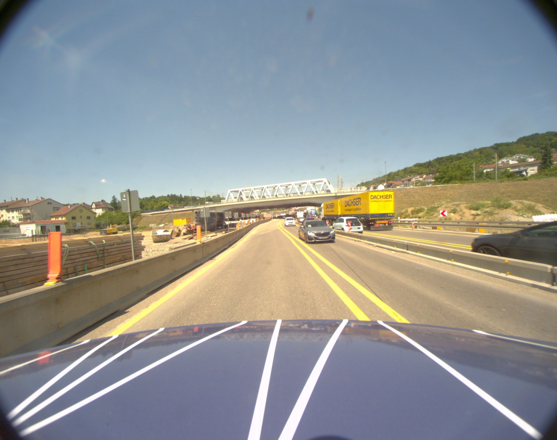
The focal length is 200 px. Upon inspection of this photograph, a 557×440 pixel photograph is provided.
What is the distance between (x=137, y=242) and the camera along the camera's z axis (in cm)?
824

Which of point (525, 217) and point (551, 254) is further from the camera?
point (525, 217)

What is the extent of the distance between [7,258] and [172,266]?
350 cm

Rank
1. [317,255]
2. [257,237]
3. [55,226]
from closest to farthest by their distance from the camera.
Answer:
[317,255] → [257,237] → [55,226]

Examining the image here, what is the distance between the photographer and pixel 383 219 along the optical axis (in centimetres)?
1819

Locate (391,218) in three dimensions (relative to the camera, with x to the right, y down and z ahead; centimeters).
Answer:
(1066, -31, 1867)

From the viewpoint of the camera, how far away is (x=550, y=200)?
3616 cm

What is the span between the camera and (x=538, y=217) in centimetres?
2030

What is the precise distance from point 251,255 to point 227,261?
144 cm

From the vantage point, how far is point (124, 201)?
463 centimetres

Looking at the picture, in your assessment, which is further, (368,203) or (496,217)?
(496,217)

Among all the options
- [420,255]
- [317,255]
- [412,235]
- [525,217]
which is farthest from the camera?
[525,217]

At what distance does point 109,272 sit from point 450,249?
13893 millimetres

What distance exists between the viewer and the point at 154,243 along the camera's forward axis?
20.7 meters

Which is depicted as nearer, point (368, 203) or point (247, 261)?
point (247, 261)

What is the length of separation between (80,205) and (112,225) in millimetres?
15786

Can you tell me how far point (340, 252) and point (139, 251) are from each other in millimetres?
8911

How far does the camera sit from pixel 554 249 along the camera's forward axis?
11.8 feet

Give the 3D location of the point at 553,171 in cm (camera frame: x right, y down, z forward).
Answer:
(7122, -1319, 5085)

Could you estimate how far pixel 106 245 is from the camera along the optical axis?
22.7 ft

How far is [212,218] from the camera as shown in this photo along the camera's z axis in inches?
950

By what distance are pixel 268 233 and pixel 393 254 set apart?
1509 centimetres

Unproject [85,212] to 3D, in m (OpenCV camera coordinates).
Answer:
(-79.19, -3.98, 79.69)
